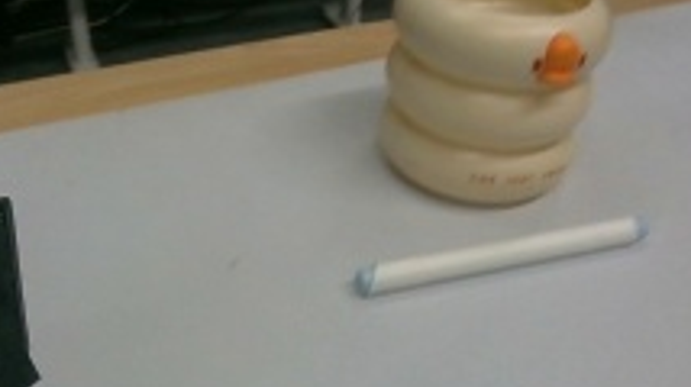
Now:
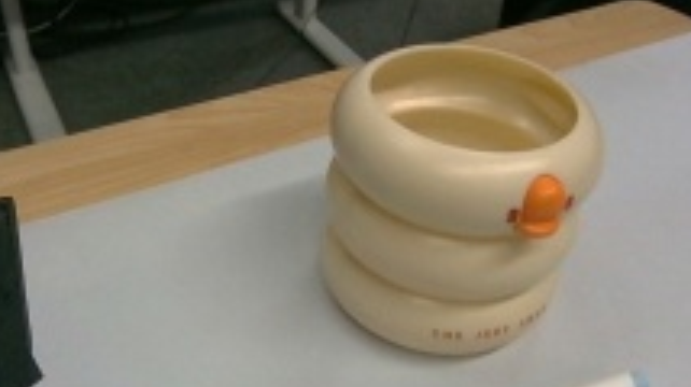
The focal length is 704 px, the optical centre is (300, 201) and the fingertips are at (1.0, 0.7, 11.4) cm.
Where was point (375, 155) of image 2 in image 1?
[427, 23]
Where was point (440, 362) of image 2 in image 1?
[478, 210]
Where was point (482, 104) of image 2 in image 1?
[515, 4]
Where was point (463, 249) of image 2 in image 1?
[497, 101]
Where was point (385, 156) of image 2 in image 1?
[436, 23]
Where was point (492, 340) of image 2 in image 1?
[519, 187]
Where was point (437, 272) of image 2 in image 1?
[476, 118]
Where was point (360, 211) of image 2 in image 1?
[414, 76]
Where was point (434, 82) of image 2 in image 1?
out of view
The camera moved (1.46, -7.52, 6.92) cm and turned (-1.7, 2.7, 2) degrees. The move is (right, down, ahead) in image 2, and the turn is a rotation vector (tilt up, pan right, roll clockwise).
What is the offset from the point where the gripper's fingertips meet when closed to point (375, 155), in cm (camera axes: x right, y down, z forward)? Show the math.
In image 1: (427, 23)
Lens distortion: small
Without the rotation = (427, 23) rotated by (1.7, -2.7, -2) degrees = (387, -2)
Parallax in y = -2 - 155 = -157 px
Pixels from centre = -2 - 201 = -203 px
Depth = (focal length * move down - pixels from centre * move ahead) / parallax = (704 * (-7.52) - (-203) * 6.92) / (-157) = (-5294.08 - (-1404.76)) / (-157) = -3889.32 / (-157) = 24.8 cm
Right of the camera = (x - centre x) * depth / focal length = (375 - 300) * 24.8 / 704 = 2.6 cm
Down from the camera = (y - centre y) * depth / focal length = (155 - 201) * 24.8 / 704 = -1.6 cm
From the fingertips = (right, down, depth) - fingertips = (2.6, -1.6, 24.8) - (1.0, 0.7, 11.4) = (1.6, -2.3, 13.4) cm
Between the fingers? no
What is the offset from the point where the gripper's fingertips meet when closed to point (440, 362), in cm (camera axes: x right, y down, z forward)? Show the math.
In image 1: (478, 210)
Lens distortion: small
Without the rotation = (478, 210) rotated by (1.7, -2.7, -2) degrees = (443, 184)
Parallax in y = 184 - 362 = -178 px
Pixels from centre = 184 - 201 = -17 px
Depth = (focal length * move down - pixels from centre * move ahead) / parallax = (704 * (-7.52) - (-17) * 6.92) / (-178) = (-5294.08 - (-117.64)) / (-178) = -5176.44 / (-178) = 29.1 cm
Right of the camera = (x - centre x) * depth / focal length = (440 - 300) * 29.1 / 704 = 5.8 cm
Down from the camera = (y - centre y) * depth / focal length = (362 - 201) * 29.1 / 704 = 6.7 cm
From the fingertips = (right, down, depth) - fingertips = (5.8, 6.7, 29.1) - (1.0, 0.7, 11.4) = (4.8, 6.0, 17.7) cm
Between the fingers? no
